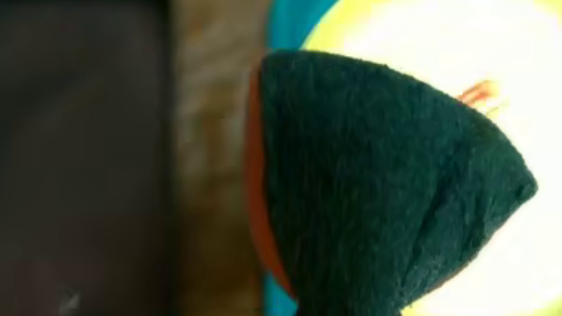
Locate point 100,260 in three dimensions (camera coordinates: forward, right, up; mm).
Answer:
(211, -74, -42)

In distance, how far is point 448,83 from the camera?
0.750ft

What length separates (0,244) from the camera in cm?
21.0

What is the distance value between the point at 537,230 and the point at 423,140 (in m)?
0.19

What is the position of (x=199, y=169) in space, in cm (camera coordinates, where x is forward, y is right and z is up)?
(21.9, -3.5, -0.5)

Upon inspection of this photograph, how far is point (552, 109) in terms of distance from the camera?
0.23 meters

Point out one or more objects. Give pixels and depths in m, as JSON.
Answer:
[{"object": "sponge", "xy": [374, 208], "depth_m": 0.065}]

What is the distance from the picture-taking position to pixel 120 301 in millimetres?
209

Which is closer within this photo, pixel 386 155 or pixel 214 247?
pixel 386 155

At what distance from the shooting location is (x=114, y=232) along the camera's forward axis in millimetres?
213

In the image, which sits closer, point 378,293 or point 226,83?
point 378,293

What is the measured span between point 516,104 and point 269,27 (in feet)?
0.42

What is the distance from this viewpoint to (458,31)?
0.762 ft

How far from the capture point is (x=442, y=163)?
0.226 ft

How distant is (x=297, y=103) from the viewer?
0.07 meters

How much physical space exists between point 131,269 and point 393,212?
0.17m

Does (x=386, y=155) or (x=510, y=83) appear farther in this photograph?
(x=510, y=83)

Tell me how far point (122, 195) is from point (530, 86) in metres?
0.20
